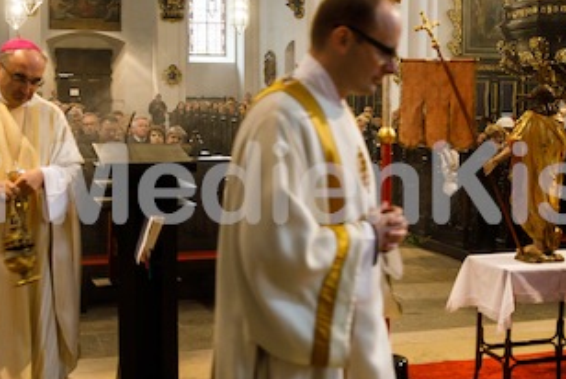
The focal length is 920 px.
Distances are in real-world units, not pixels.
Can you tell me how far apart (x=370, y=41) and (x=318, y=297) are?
2.10 feet

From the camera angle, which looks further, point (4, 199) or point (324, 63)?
point (4, 199)

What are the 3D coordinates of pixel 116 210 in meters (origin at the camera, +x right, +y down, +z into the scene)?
(-0.87, 0.11, 4.83)

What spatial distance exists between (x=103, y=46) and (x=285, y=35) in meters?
5.25

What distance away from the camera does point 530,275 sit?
16.6 feet

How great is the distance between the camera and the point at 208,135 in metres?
17.7

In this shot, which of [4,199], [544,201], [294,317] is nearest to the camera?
[294,317]

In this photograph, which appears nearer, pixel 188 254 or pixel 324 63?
pixel 324 63

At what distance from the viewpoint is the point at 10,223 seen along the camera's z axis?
170 inches

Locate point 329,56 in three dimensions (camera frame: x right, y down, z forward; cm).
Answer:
(12, -34, 231)

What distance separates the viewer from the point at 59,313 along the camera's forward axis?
176 inches

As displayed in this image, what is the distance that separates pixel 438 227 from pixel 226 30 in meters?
19.3

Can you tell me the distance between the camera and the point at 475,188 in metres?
9.47

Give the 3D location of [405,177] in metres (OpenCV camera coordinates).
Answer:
(1.50, -0.15, 11.23)

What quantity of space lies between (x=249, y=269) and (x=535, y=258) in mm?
3449

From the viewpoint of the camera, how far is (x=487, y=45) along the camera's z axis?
1563cm

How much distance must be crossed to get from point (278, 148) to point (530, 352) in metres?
4.67

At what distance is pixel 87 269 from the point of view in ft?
25.2

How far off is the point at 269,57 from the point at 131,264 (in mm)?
22551

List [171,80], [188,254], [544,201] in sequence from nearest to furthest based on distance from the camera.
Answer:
[544,201] < [188,254] < [171,80]

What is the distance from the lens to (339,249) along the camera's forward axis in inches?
85.6

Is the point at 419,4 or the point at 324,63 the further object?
the point at 419,4

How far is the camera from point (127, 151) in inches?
188
